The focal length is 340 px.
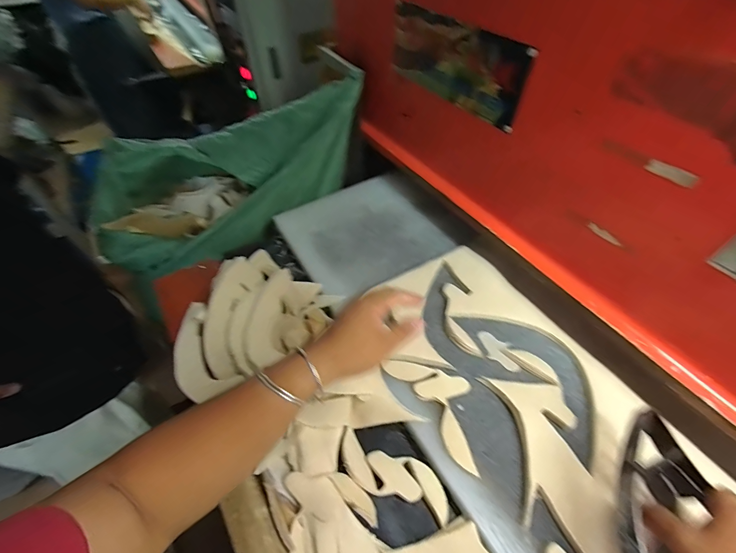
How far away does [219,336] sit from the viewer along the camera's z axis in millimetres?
501

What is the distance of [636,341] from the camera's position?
0.427 metres

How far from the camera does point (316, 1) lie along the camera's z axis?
977mm

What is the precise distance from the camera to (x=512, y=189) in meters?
0.655

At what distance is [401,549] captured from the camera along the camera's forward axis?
371 mm

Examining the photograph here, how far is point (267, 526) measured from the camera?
372 mm

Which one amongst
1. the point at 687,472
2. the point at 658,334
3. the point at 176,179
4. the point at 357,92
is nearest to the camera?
the point at 687,472

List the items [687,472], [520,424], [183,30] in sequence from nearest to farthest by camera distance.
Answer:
[687,472] < [520,424] < [183,30]

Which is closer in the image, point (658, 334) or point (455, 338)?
point (455, 338)

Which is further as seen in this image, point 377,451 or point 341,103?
point 341,103

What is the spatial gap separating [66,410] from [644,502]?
2.903 ft

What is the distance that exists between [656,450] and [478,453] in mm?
181

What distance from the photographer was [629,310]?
600mm

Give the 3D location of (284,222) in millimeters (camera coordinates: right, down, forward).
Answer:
(-173, -111, 707)

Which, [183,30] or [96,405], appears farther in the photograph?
[183,30]

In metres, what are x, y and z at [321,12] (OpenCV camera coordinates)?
(-0.134, -0.767, 0.995)

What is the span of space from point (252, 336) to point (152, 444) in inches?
8.28

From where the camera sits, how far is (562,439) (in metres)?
0.423

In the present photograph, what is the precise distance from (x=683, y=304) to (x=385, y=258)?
0.485 metres

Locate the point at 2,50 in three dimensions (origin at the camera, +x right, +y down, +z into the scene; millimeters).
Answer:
(-1414, -875, 1322)

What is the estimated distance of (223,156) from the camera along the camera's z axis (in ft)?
2.391

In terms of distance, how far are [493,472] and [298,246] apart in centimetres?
49.3

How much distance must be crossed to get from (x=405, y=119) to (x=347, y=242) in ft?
0.854
